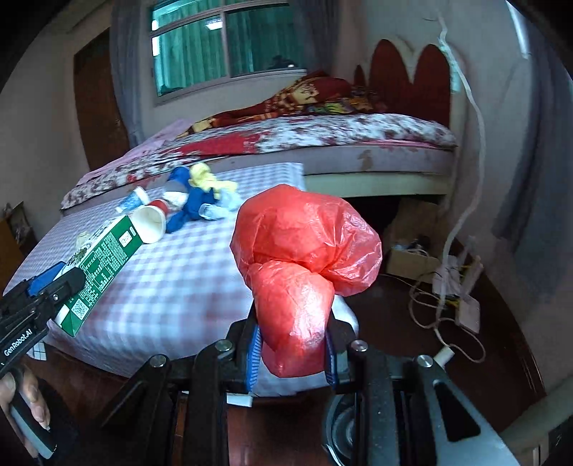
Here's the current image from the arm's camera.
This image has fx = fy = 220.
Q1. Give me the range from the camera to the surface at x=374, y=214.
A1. 100.8 cm

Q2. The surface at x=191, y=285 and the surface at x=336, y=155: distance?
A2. 61.9 cm

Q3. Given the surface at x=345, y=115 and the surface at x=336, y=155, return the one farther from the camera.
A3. the surface at x=345, y=115

